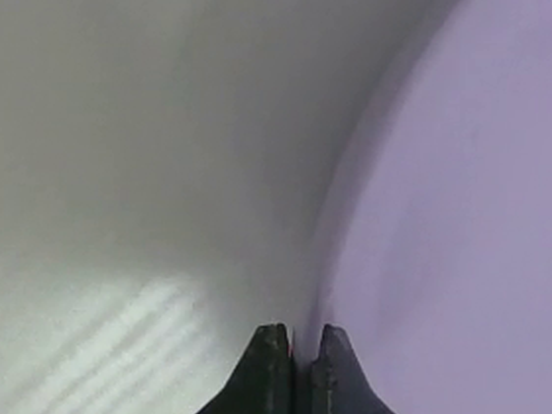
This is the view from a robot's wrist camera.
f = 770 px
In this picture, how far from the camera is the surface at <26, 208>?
14.1 cm.
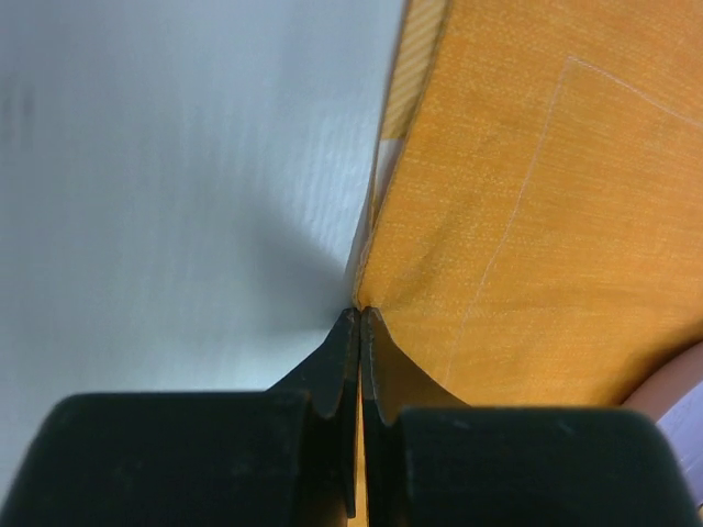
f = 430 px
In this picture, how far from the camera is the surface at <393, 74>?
11.4 cm.
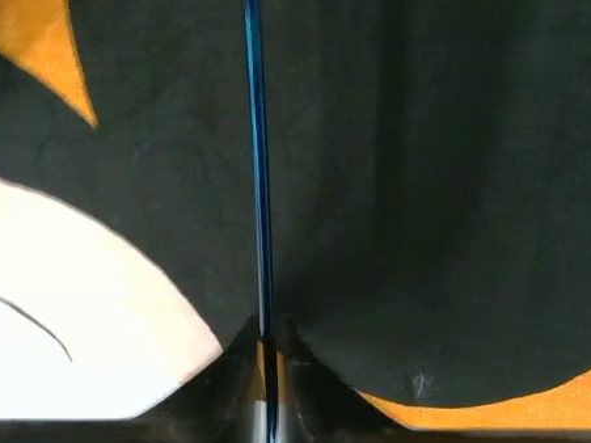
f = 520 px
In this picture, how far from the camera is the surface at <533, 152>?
10.4 cm.
